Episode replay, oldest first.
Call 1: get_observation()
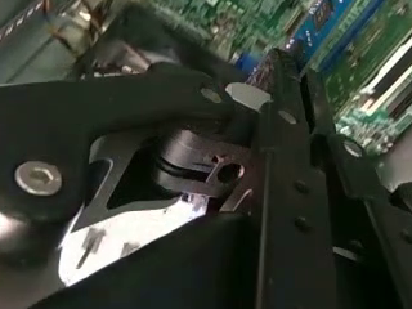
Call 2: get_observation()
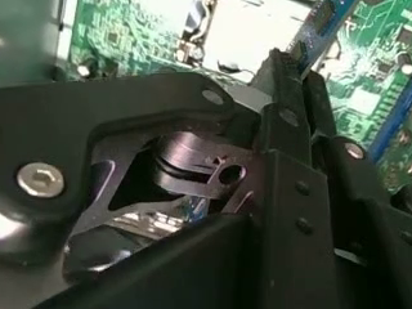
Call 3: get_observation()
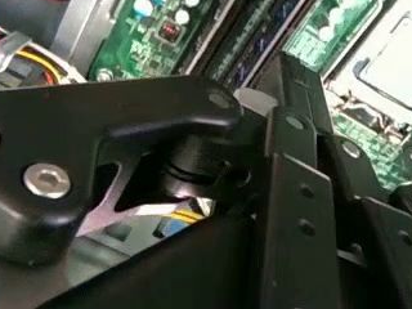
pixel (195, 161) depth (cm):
11.4
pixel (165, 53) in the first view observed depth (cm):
29.9
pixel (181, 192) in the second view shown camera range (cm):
11.7
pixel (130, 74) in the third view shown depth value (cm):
23.8
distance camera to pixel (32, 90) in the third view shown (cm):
9.2
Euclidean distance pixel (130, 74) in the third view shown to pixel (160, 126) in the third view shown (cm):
14.2
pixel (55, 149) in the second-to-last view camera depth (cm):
8.2
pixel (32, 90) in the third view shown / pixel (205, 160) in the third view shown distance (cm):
3.9
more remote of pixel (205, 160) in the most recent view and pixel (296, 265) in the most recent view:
pixel (205, 160) in the most recent view
